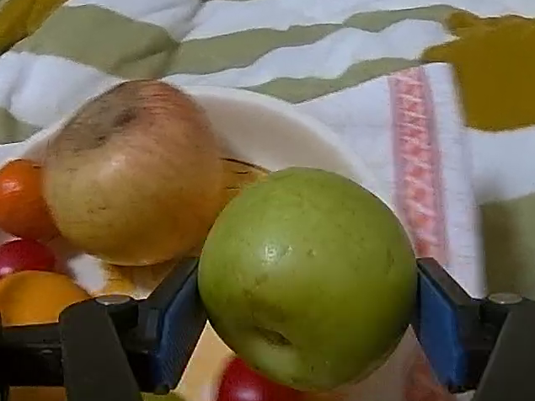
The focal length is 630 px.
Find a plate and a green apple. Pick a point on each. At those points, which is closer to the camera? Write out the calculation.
Plate: pixel (296, 130), depth ~ 25.3 cm
Green apple: pixel (308, 278), depth ~ 11.4 cm
Compare the depths: 11.4 < 25.3
Answer: green apple
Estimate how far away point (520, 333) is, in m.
0.085
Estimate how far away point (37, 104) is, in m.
0.570
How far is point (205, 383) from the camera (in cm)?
21.3
